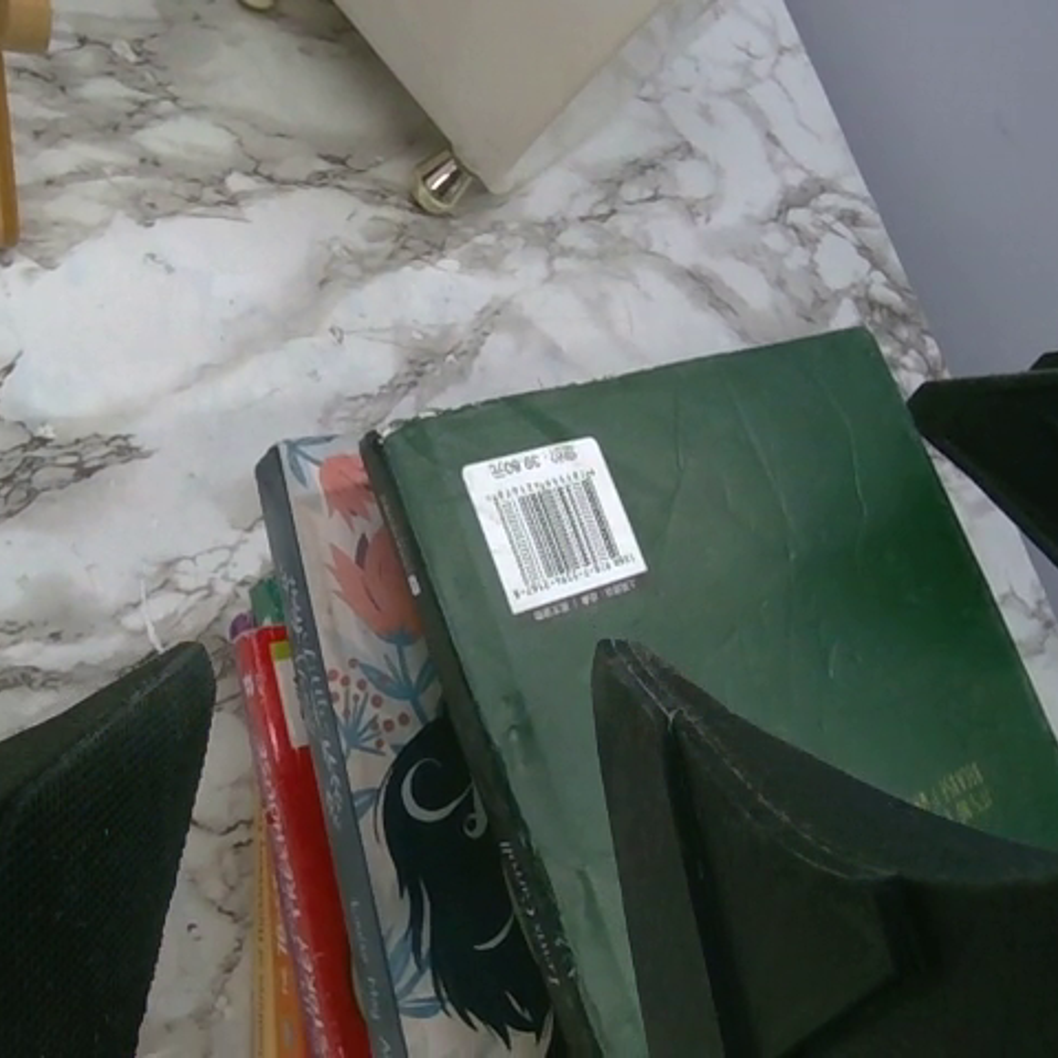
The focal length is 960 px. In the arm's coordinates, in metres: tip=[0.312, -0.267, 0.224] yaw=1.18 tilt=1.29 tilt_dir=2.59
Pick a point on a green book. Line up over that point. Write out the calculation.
Green book: pixel (695, 508)
Where the gripper would land: (121, 795)
Offset right in the image ~ 0.080 m
Offset up in the image ~ 0.047 m
Image right, in the arm's axes = (cos(yaw), sin(yaw)) = (cos(1.18), sin(1.18)) = (0.381, 0.925)
Image up, in the arm's axes = (-sin(yaw), cos(yaw)) = (-0.925, 0.381)
Move = offset right * image right + offset up * image up = 0.080 * (0.381, 0.925) + 0.047 * (-0.925, 0.381) = (-0.013, 0.092) m
New position = tip + move = (0.312, -0.267) + (-0.013, 0.092) = (0.299, -0.175) m
Distance to move = sqrt((-0.013)**2 + 0.092**2) = 0.093 m
Already lined up (within 0.02 m)? 0.093 >= 0.02, so no
